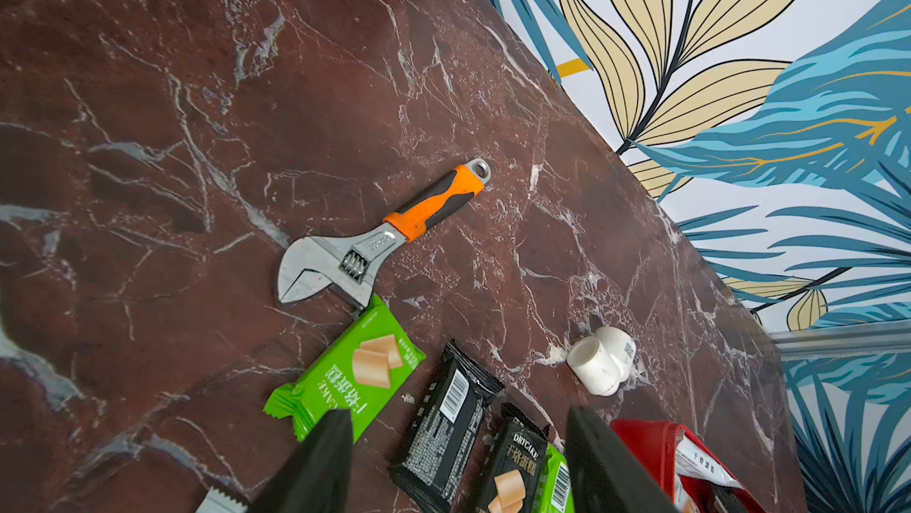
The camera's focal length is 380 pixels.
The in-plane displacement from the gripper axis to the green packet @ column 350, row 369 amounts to 6 centimetres left and 8 centimetres down.
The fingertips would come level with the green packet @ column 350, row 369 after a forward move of 9 centimetres.
